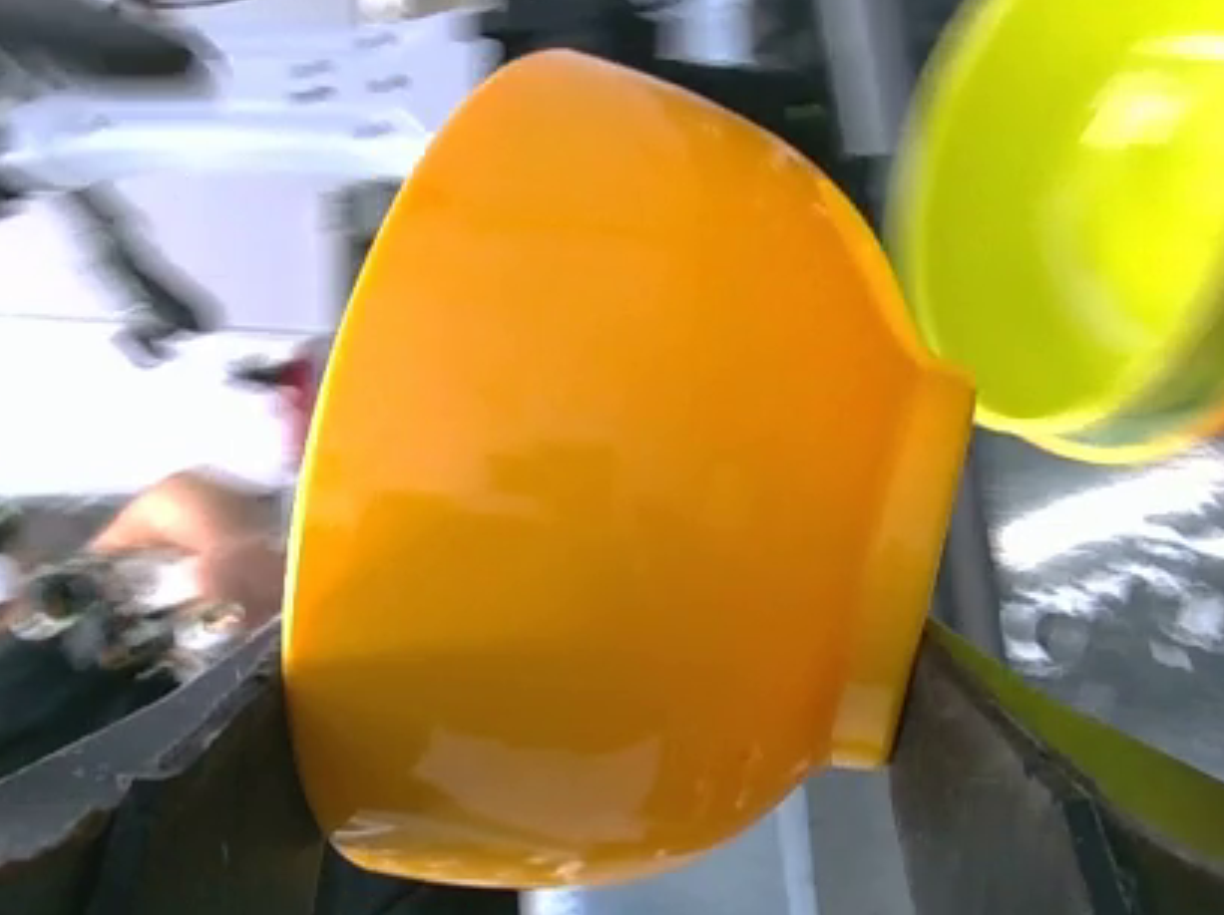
How big is the bowl at pixel 638,435 along its longest side?
Roughly 4 inches.
Work out how far the bowl at pixel 638,435 is from the camera's viewpoint.
Around 4 inches.
Tell me if the bowl at pixel 638,435 is wider than 5 inches.
No
